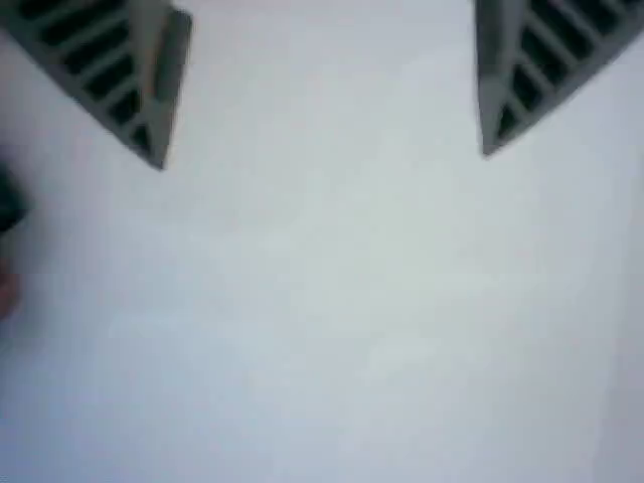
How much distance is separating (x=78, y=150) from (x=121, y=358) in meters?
0.10

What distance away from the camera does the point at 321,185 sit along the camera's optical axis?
8.92 inches

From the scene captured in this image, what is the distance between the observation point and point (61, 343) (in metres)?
0.22

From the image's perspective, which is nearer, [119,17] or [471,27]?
[119,17]

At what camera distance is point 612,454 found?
0.24m

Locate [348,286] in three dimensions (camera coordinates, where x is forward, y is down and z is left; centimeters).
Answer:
(22.8, 2.5, -1.9)

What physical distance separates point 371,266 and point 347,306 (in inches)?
0.92

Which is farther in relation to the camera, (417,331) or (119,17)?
(417,331)

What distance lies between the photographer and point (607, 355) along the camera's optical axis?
0.778 feet

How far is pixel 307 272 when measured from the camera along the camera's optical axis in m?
0.23

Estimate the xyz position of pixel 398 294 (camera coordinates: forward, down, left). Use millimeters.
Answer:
(230, 30, -44)

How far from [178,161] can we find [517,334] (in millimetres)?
191

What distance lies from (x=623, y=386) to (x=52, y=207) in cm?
30.1

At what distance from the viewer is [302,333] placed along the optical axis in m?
0.23

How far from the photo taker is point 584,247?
23.5cm

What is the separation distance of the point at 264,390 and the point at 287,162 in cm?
11.4

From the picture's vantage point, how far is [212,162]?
8.79 inches

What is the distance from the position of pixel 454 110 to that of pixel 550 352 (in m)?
0.13

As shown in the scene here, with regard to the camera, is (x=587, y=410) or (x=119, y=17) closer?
(x=119, y=17)

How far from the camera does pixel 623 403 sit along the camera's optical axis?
238 mm

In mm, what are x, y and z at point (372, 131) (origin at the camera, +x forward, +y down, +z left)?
(228, -52, -31)
